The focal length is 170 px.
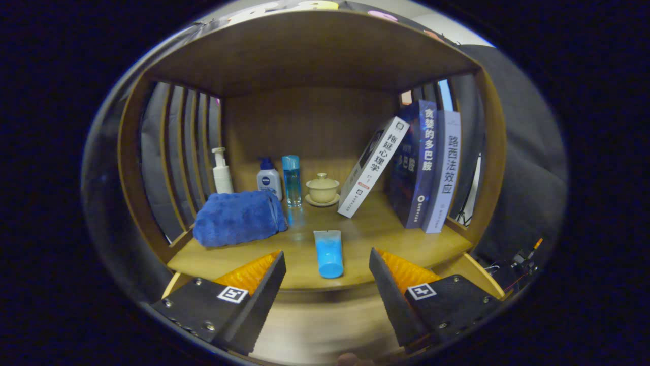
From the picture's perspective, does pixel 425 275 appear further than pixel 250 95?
No

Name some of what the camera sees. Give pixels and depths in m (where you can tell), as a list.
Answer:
- saucer (326, 204): 0.393 m
- folded blue towel (238, 217): 0.240 m
- white pump bottle (221, 173): 0.348 m
- clear blue bottle (292, 180)
- blue cap (267, 164): 0.398 m
- wooden cabinet (310, 56)

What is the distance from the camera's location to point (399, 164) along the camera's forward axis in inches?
13.75

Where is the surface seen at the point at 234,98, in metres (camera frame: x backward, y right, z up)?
(-0.354, -0.274, 0.302)

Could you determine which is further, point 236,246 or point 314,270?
point 236,246

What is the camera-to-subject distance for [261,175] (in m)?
0.398

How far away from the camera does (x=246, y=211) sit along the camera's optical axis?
0.827 ft

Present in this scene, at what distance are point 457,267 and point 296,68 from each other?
52.4 cm

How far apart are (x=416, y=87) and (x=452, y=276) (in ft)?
1.564

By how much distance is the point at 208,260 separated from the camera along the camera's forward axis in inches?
7.52

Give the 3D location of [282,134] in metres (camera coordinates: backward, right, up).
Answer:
(-0.420, -0.126, 0.173)

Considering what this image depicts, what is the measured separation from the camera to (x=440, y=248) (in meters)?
0.218

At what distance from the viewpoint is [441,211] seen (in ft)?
0.804

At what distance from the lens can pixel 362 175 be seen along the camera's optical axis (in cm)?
31.2

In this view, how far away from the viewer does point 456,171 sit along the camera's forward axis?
21.7cm

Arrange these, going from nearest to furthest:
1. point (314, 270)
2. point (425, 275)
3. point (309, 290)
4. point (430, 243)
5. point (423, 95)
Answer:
point (425, 275), point (309, 290), point (314, 270), point (430, 243), point (423, 95)

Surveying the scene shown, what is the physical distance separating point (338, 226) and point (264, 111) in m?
0.389

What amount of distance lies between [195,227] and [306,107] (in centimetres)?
41.9
